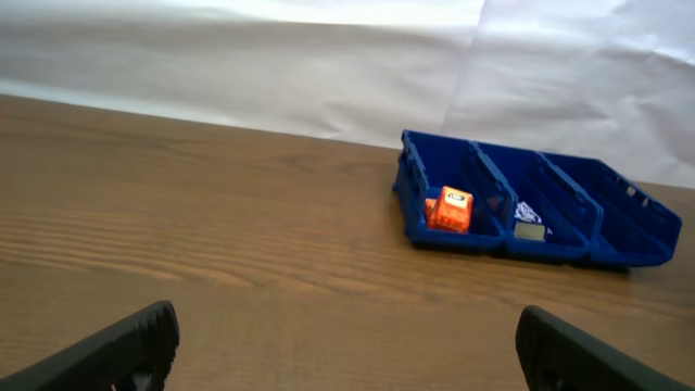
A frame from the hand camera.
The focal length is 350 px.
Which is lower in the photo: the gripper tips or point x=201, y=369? point x=201, y=369
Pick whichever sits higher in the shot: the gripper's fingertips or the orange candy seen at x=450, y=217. the orange candy seen at x=450, y=217
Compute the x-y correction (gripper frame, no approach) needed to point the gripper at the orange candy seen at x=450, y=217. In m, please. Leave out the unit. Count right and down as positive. (0.103, 0.119)
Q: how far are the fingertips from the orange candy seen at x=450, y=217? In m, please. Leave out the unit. 0.313
